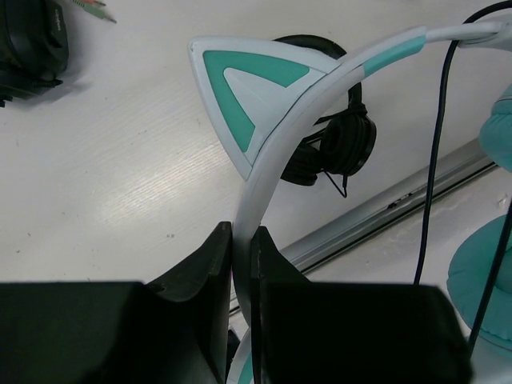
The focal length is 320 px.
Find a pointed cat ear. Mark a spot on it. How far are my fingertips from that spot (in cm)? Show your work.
Where the fingertips would meet: pixel (243, 230), depth ≈ 14.9 cm
Pointed cat ear: pixel (251, 80), depth ≈ 10.5 cm
Ahead = object depth - fingertip depth = 10.5 - 14.9 = -4.4 cm
Right of the fingertips ≈ 0.5 cm
Down from the fingertips ≈ -5.5 cm
Distance = sqrt(ahead^2 + right^2 + down^2) = sqrt((-4.4)^2 + 0.5^2 + (-5.5)^2) = 7.1 cm
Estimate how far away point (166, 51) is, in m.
0.362
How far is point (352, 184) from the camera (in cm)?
38.3
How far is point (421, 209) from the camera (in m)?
0.384
